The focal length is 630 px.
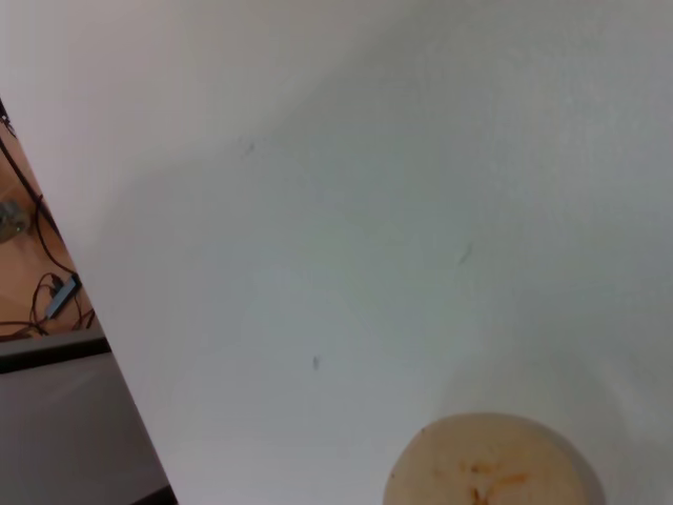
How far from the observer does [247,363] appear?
247mm

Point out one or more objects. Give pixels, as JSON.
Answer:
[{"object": "pastry", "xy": [489, 463]}]

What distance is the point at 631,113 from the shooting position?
7.23 inches

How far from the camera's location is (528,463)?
0.18 m

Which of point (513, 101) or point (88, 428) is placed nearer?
point (513, 101)

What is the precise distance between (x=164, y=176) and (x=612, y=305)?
0.18m

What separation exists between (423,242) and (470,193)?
0.02m

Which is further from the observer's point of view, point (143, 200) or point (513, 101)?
point (143, 200)

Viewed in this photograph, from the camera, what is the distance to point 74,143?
288 millimetres

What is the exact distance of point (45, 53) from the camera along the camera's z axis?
29.5 cm

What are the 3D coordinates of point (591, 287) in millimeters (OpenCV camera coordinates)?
(73, 10, 190)

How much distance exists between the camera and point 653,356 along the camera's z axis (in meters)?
0.18

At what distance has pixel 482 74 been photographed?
7.99 inches

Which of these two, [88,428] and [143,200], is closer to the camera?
[143,200]

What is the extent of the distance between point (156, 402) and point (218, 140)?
113mm

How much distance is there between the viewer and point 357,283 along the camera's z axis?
225mm

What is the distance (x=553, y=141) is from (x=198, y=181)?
0.450ft

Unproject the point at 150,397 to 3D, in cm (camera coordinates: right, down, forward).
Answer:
(-8.2, 6.1, 27.2)
